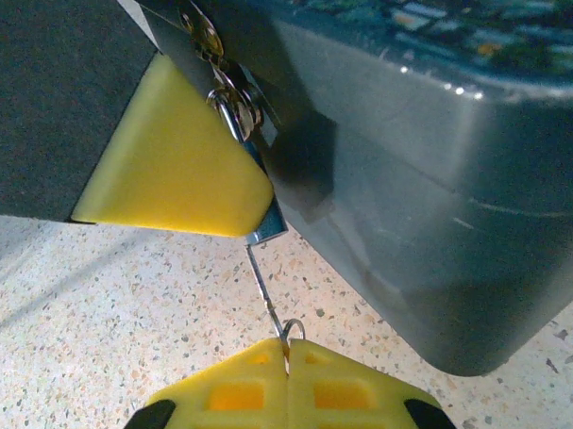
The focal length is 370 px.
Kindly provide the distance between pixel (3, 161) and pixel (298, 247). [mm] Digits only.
125

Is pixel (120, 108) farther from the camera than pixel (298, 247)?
No

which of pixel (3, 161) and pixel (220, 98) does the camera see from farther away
pixel (220, 98)

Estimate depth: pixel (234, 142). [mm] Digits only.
80

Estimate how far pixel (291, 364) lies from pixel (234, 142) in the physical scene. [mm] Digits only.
48

